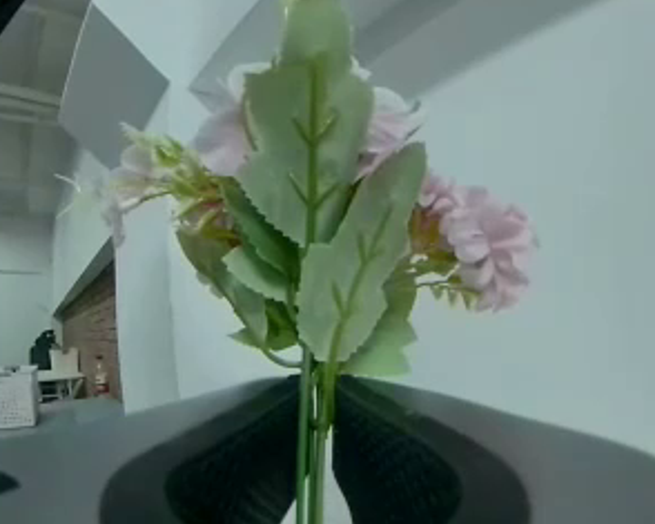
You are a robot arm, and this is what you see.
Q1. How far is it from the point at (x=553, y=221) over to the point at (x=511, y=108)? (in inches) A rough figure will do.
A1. 5 inches.

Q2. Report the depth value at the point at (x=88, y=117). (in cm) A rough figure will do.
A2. 54 centimetres.

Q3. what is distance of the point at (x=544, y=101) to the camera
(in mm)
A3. 275 millimetres.

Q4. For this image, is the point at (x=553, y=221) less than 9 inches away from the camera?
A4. No.

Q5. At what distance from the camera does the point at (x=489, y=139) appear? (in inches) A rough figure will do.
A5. 13 inches.

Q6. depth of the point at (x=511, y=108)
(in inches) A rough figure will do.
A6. 12 inches.

